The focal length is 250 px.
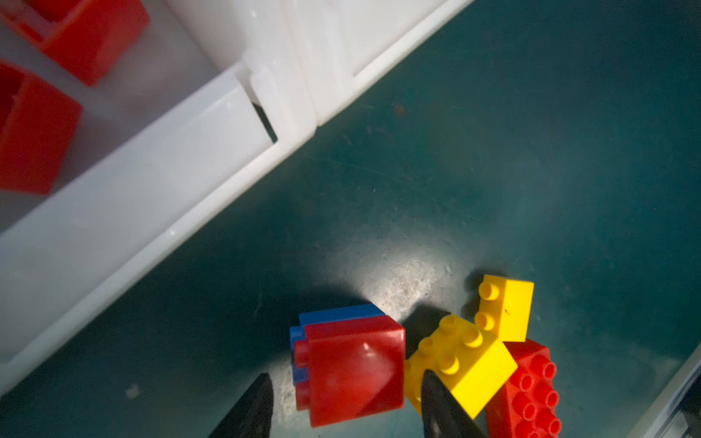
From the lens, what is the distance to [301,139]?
0.251ft

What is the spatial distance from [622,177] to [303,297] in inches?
8.90

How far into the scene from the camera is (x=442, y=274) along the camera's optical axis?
137 mm

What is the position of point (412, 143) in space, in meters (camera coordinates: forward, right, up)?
(0.127, 0.034, 0.042)

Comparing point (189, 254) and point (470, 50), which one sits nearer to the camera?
point (189, 254)

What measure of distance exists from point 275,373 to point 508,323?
124mm

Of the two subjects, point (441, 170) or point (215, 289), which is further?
point (441, 170)

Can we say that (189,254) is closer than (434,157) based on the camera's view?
Yes

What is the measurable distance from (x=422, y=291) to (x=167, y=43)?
0.494 ft

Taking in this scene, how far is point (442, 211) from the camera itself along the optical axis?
13.4 centimetres

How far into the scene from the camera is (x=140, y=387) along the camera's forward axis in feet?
0.34

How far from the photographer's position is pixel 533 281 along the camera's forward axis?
6.12 inches

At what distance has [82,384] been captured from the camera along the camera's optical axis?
0.10 meters

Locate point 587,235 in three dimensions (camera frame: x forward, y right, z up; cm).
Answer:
(16.5, 16.2, -0.2)

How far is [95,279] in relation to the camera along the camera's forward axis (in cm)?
6.1

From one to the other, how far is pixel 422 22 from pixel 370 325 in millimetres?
103

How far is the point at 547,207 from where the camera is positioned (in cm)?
15.4

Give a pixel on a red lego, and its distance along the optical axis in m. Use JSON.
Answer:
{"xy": [354, 371], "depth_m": 0.095}

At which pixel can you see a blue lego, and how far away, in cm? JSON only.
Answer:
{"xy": [341, 313], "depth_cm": 11.2}
